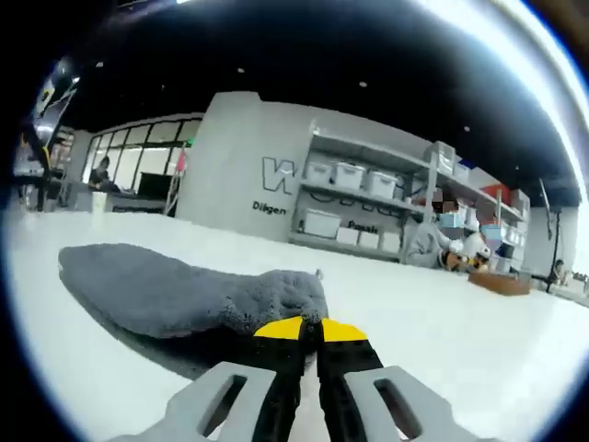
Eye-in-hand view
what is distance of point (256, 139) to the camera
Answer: It's about 247.5 cm away.
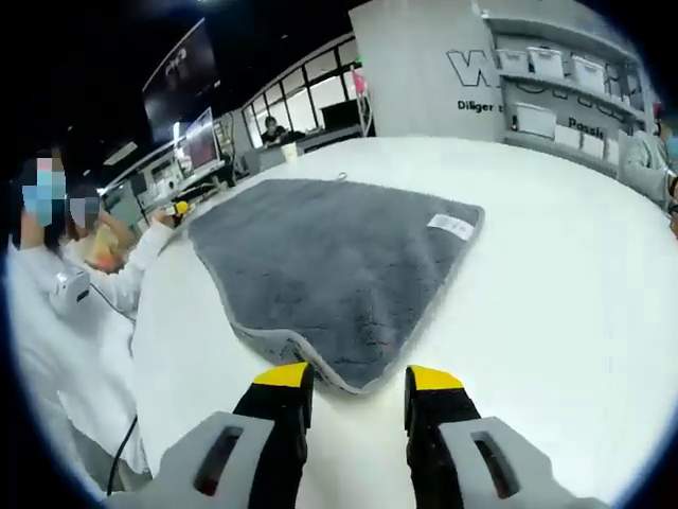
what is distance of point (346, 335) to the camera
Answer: It's about 16.4 cm away.
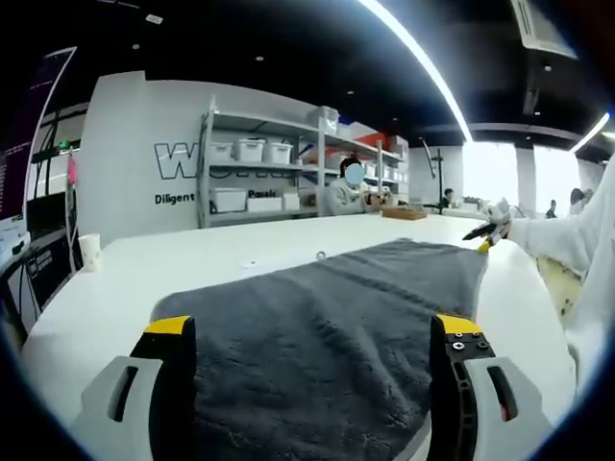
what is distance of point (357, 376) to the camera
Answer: It's about 13.3 cm away.
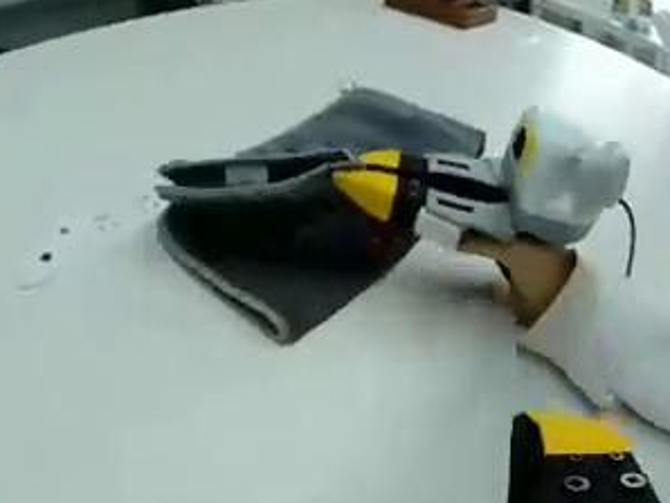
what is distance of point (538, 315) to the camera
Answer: It's about 33.0 cm away.
